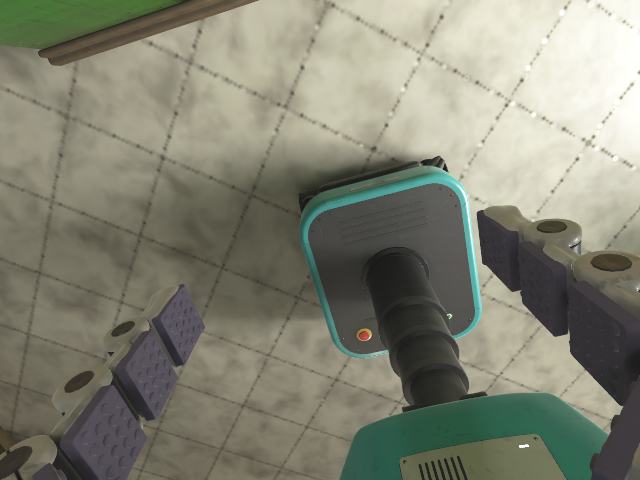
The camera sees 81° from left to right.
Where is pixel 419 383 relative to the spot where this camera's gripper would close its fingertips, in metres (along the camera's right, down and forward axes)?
(0.173, 0.243, 0.516)

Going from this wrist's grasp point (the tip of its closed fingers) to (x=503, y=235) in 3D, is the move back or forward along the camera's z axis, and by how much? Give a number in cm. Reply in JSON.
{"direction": "back", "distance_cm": 3.0}

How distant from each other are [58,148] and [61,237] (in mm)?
316

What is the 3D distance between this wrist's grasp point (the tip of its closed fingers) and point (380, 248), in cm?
91.6

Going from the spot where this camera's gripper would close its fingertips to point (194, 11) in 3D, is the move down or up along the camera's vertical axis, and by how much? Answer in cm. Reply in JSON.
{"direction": "up", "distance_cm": 57.8}

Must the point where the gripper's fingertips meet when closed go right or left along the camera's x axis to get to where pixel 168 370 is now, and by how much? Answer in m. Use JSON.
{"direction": "left", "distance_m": 0.056}

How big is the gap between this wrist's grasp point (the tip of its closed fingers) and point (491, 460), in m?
0.438

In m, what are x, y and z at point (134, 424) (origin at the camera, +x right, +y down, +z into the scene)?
(-0.052, 0.052, 0.105)

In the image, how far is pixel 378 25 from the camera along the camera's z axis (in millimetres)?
1041

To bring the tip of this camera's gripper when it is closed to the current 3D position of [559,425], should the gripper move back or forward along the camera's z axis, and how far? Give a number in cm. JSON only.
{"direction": "forward", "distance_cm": 32.6}

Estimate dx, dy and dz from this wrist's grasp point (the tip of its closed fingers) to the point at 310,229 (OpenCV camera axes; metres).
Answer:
(-0.031, -0.042, 0.879)

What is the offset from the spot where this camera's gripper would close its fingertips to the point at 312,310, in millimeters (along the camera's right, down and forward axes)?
(-33, 255, 1267)

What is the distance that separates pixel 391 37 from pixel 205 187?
2.379 ft

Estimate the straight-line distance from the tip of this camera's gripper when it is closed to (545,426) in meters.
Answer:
0.486

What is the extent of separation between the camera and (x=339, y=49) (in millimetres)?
1065

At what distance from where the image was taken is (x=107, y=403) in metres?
0.098

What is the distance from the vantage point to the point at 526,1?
1016 millimetres

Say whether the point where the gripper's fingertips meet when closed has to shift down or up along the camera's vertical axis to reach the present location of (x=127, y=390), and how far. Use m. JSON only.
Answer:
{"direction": "down", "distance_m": 0.032}

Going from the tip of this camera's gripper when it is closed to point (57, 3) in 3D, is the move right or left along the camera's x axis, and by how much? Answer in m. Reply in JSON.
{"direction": "left", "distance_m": 0.483}

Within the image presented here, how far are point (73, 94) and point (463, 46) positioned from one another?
1.155m
